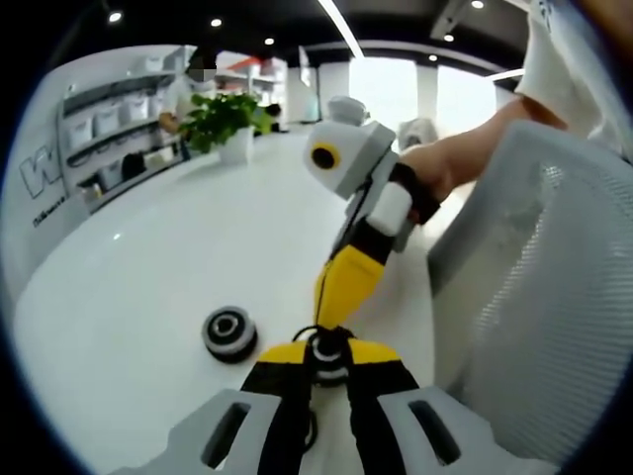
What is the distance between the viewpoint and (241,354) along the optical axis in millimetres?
124

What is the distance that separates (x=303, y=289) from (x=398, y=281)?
9.1 centimetres

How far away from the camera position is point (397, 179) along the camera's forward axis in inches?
5.26

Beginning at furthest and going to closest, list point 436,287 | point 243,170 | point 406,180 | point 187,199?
1. point 243,170
2. point 187,199
3. point 436,287
4. point 406,180

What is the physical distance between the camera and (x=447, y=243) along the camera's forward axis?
205mm

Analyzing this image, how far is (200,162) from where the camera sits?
876 millimetres

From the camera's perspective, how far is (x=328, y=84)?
12.956 ft

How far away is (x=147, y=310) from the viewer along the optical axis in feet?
0.518

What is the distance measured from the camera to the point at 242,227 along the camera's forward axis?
29.0 centimetres

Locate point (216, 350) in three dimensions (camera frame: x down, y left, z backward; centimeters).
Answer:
(7.3, 7.2, -11.6)

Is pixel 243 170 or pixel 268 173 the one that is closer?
pixel 268 173

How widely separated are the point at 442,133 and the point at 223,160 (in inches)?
198.34

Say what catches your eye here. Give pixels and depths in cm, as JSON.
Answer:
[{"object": "metal wheel", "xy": [331, 359], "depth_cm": 11.0}]

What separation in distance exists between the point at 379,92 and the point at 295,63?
2.086m

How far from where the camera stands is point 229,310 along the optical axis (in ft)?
0.472

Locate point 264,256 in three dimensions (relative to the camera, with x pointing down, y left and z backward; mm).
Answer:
(15, 65, -230)

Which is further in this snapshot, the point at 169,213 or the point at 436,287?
the point at 169,213

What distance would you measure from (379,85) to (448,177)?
5101mm
